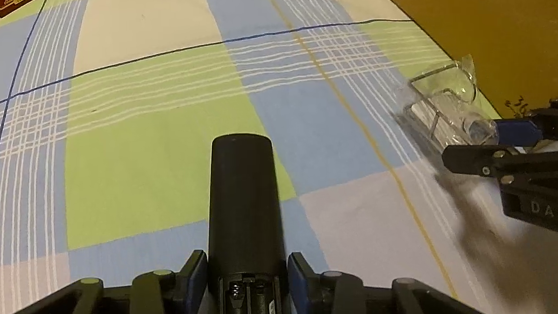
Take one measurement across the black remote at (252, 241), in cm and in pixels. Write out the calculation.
Physical span ≈ 3.7 cm
Edges: (208, 246), (284, 239)
Span in the image = sqrt((284 - 208)^2 + (246 - 239)^2) = 76 px
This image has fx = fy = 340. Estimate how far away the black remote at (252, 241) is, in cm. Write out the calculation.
Depth = focal length * physical span / span in the image = 340 * 3.7 / 76 = 16.6 cm
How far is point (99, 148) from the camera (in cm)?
22.4
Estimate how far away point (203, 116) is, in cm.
24.1
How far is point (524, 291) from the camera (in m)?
0.166
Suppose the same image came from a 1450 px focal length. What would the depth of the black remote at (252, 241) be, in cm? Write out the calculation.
Depth = focal length * physical span / span in the image = 1450 * 3.7 / 76 = 70.6 cm
